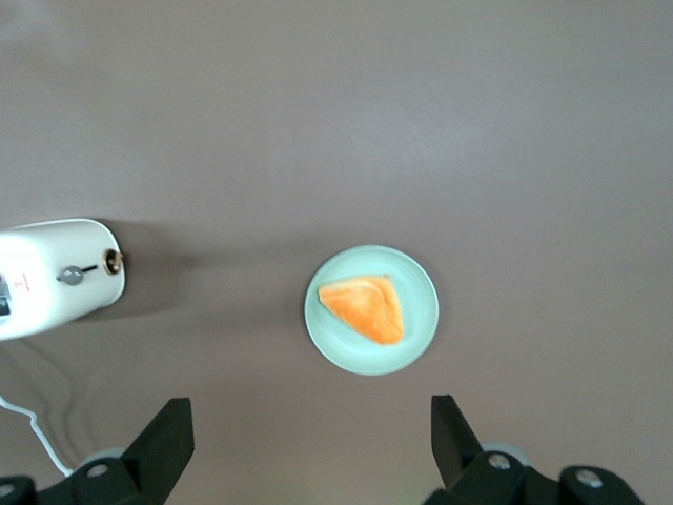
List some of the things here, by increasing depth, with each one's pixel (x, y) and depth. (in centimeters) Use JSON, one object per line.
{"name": "toast slice", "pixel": [371, 305], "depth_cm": 59.2}
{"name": "light green plate", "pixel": [348, 350], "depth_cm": 62.8}

